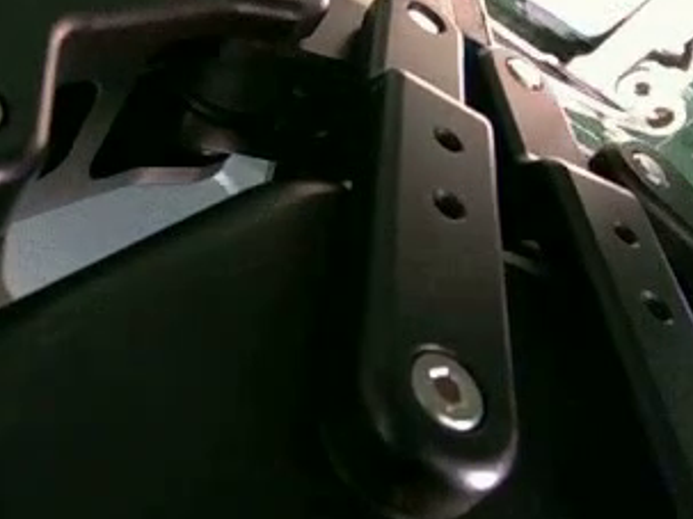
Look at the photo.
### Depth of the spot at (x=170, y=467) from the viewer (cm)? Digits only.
6

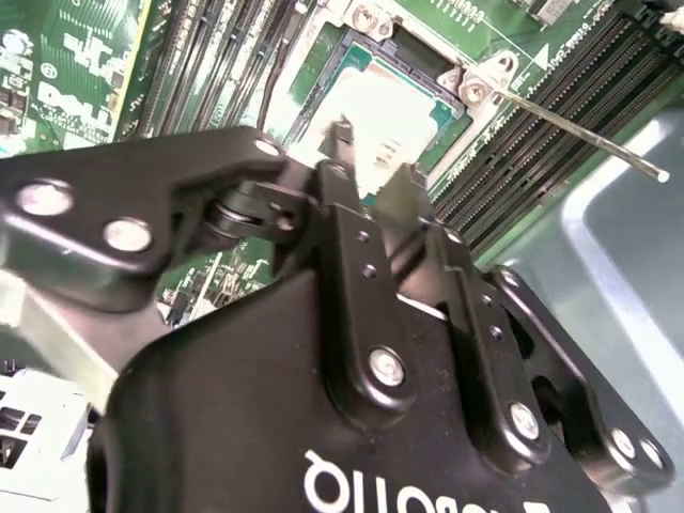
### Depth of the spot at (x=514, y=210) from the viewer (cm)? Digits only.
19

